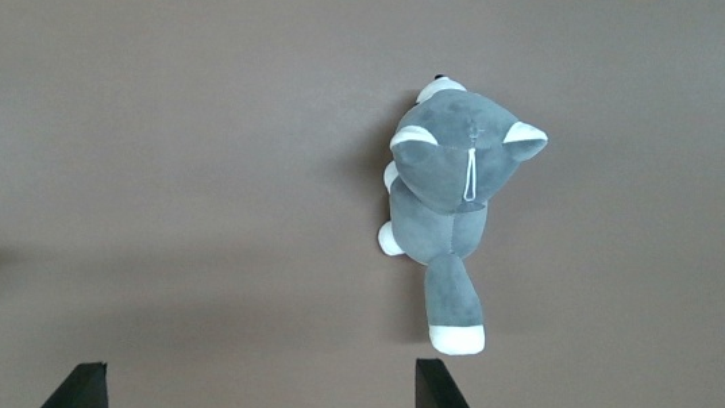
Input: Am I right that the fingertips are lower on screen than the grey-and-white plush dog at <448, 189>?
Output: Yes.
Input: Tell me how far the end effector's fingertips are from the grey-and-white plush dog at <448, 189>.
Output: Around 34.8 centimetres to the grey-and-white plush dog at <448, 189>.
